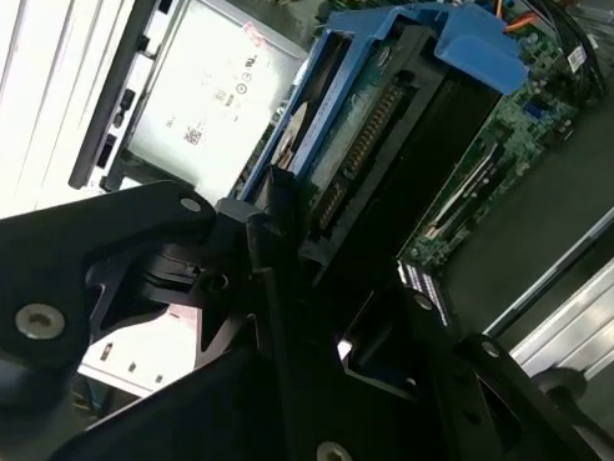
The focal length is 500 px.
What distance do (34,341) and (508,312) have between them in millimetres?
385

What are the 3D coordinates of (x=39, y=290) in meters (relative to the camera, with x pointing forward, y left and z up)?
(0.071, 0.040, -0.009)

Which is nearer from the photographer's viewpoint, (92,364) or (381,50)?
(381,50)

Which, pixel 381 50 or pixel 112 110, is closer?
pixel 381 50

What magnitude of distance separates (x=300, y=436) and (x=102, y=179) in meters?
0.31

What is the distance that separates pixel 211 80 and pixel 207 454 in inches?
11.15

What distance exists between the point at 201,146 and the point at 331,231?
237 mm

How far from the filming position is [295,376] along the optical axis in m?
0.07

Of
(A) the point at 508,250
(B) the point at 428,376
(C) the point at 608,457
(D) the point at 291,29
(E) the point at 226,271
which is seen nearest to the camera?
(B) the point at 428,376

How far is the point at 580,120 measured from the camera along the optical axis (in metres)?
0.46

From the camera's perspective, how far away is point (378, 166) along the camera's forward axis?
0.11 metres

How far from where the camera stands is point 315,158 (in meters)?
0.15

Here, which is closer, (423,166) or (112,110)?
(423,166)

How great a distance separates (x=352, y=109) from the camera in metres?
0.13

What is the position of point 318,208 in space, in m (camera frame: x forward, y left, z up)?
(0.124, -0.003, 0.006)

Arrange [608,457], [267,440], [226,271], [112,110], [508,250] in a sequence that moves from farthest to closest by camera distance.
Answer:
[608,457] → [508,250] → [112,110] → [226,271] → [267,440]

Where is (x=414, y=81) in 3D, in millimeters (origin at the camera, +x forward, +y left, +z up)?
(105, -22, 31)

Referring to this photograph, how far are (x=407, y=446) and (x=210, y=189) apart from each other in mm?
292

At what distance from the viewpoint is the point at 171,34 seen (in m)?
0.30

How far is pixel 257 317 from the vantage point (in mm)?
89

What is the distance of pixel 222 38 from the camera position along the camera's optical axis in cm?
30.2

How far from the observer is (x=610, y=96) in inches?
17.06

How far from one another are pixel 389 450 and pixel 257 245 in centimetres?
4.9
